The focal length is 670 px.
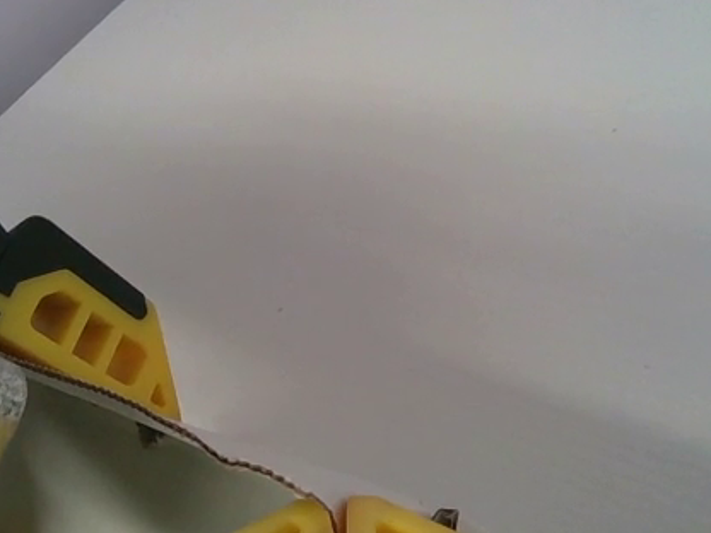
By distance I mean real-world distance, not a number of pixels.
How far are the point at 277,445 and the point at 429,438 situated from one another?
0.062m

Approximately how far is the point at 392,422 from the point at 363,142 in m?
0.167

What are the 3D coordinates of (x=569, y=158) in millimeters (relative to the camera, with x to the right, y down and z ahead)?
(91, -46, 288)

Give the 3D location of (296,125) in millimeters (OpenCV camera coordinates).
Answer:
(-35, -83, 392)

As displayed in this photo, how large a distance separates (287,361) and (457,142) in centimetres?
13.4

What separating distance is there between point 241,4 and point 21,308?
1.505 feet

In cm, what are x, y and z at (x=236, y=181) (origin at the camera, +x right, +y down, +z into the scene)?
(-6.8, -4.8, 38.3)

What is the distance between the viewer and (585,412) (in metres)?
0.216

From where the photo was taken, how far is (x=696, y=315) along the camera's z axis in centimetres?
22.2

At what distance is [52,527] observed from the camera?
138mm

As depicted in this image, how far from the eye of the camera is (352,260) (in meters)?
0.303

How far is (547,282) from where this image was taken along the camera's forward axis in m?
0.253

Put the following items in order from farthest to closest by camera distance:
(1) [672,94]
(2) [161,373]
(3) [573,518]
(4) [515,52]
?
(4) [515,52]
(1) [672,94]
(3) [573,518]
(2) [161,373]

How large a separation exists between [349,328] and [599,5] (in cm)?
21.5

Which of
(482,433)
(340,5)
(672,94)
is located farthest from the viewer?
(340,5)

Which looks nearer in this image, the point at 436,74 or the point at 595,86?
the point at 595,86

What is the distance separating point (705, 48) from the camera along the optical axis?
29.6 cm

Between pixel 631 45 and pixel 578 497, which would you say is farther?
pixel 631 45

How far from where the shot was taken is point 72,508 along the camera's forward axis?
135mm

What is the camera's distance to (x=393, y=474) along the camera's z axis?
0.754 ft

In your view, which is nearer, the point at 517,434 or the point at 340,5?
the point at 517,434

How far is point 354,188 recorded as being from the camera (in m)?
0.334

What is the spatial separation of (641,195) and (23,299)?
0.725 feet
